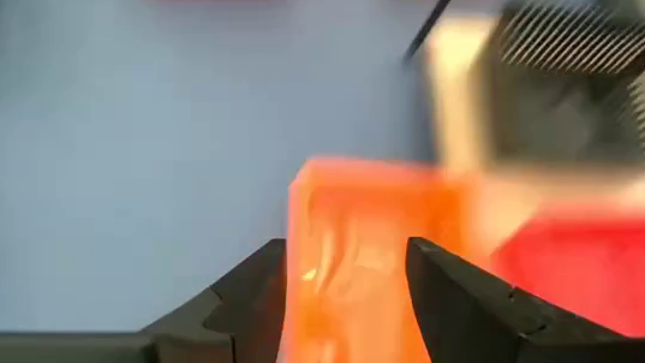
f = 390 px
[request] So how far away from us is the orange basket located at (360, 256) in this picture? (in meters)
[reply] Its depth is about 0.273 m.
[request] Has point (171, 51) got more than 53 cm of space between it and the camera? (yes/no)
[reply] no
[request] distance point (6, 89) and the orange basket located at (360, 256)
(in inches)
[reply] Estimated: 10.9 in.
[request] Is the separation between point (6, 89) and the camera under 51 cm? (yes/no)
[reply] yes
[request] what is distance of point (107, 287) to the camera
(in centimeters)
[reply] About 24.5 cm.
